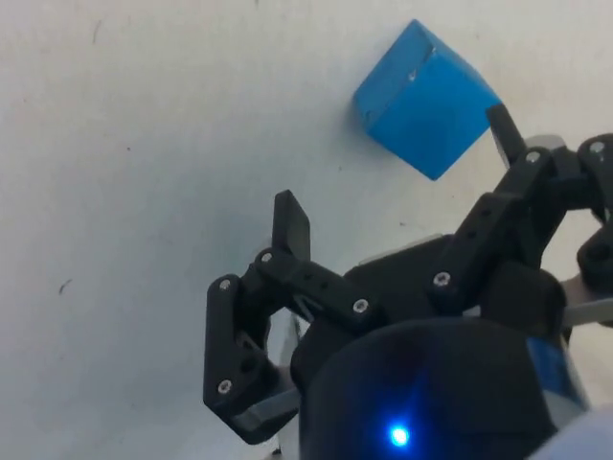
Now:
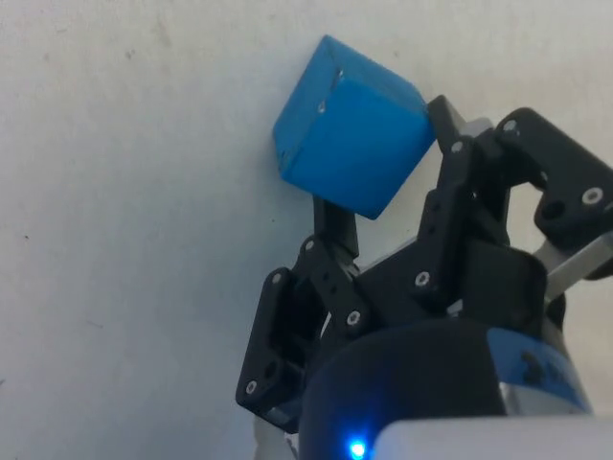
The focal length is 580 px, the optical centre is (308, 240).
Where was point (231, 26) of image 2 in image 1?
out of view
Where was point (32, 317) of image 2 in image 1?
[113, 223]
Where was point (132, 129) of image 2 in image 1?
[242, 67]
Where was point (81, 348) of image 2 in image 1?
[148, 259]
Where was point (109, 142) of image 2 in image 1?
[221, 75]
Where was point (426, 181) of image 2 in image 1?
[477, 155]
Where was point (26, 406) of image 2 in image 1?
[84, 306]
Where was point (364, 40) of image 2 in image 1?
[453, 21]
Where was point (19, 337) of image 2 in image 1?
[97, 240]
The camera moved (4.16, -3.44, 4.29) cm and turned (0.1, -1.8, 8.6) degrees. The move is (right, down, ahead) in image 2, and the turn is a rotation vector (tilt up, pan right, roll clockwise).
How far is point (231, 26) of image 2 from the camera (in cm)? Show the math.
In image 1: out of view, so can't triangulate
Depth by eye ≈ 24.2 cm
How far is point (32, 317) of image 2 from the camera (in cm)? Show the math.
In image 1: (113, 223)
Lens distortion: small
Corrected for the turn = (113, 223) rotated by (-0.1, 1.8, -8.6) degrees = (133, 252)
Disparity in x = 133 − 32 = 101 px
Pixels from centre = 133 − 308 = -175 px
Depth = (focal length × move right − pixels from centre × move ahead) ÷ disparity = (580 × 4.16 − (-175) × 4.29) ÷ 101 = (2412.8 − (-750.75)) ÷ 101 = 3163.55 ÷ 101 = 31.3 cm
